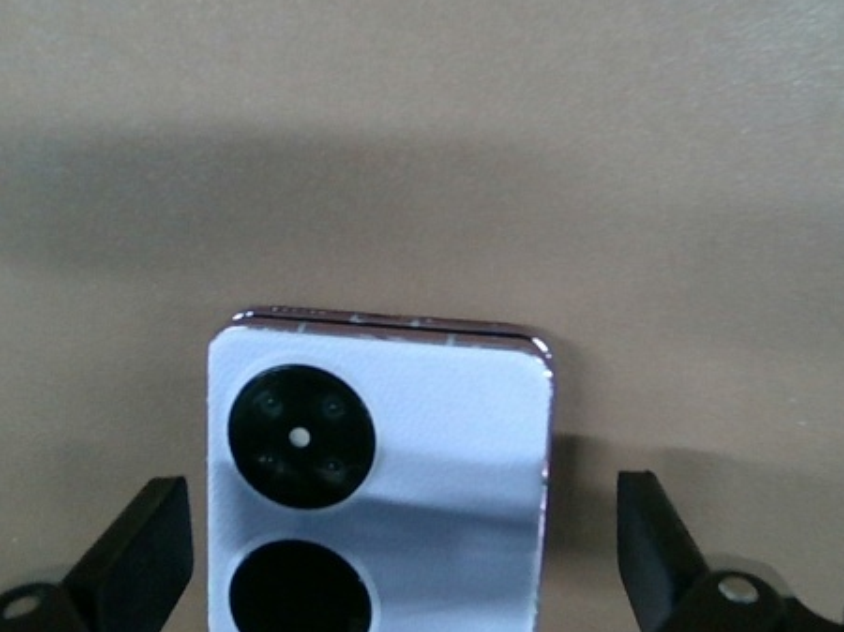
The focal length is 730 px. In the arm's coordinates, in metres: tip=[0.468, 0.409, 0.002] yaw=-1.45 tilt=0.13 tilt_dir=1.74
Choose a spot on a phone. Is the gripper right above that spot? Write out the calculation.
Phone: pixel (383, 512)
Where the gripper would land: (405, 488)
Error right in the picture ≈ -0.002 m
Error up in the picture ≈ 0.003 m
Picture right, in the arm's axes = (cos(yaw), sin(yaw)) = (cos(-1.45), sin(-1.45)) = (0.121, -0.993)
Picture up, in the arm's axes = (-sin(yaw), cos(yaw)) = (0.993, 0.121)
Move = error right × picture right + error up × picture up = -0.002 × (0.121, -0.993) + 0.003 × (0.993, 0.121) = (0.003, 0.002) m
Goal = tip + move = (0.468, 0.409) + (0.003, 0.002) = (0.471, 0.411) m
Distance to move = √(0.003² + 0.002²) = 0.004 m
Lined up (within 0.02 m)? 0.004 < 0.02, so yes
